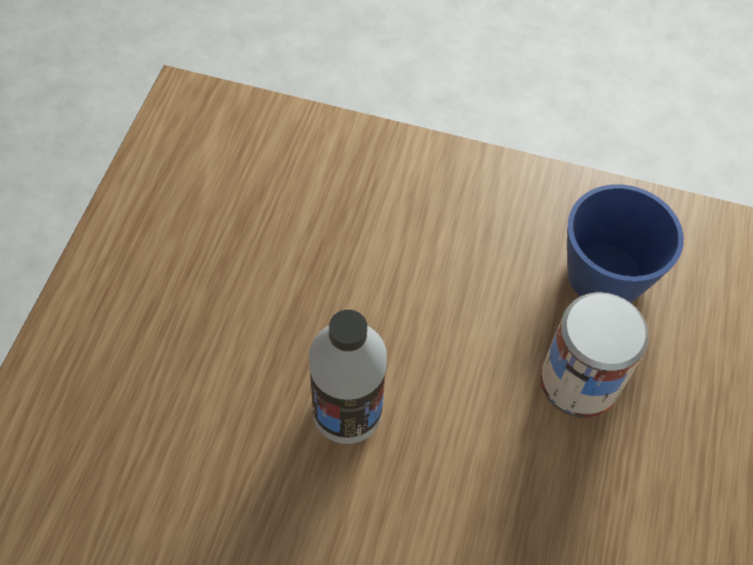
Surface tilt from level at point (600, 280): 80°
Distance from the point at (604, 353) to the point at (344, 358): 0.219 m
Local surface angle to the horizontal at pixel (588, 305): 0°
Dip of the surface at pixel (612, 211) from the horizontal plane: 79°
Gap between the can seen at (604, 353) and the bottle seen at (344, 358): 0.150 m
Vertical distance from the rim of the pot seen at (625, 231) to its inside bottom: 0.076 m
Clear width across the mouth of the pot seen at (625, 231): 0.098 m
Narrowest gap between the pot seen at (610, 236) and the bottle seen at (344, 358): 0.211 m
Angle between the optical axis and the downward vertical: 31°
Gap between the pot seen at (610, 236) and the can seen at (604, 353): 0.034 m
